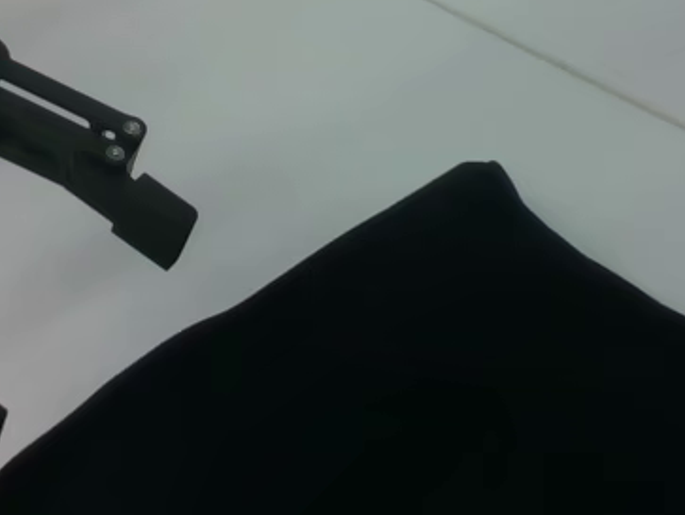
point <684, 16> distance to camera (centimetres)	52.4
closer to camera (point <204, 470> vs point <16, 283>)	point <204, 470>
distance camera to the shirt @ <514, 429> (centimetres)	35.8
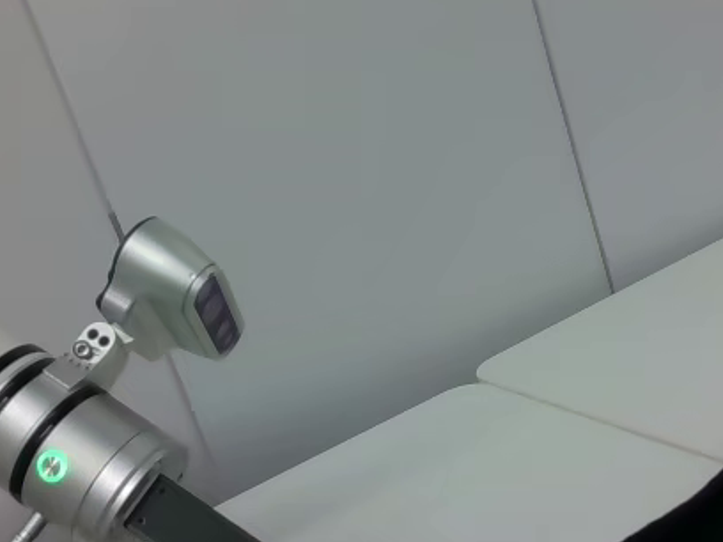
the pale panelled wall @ <380, 75> distance to camera (centimetres)	85.4
distance camera to point <505, 466> (centimetres)	69.4
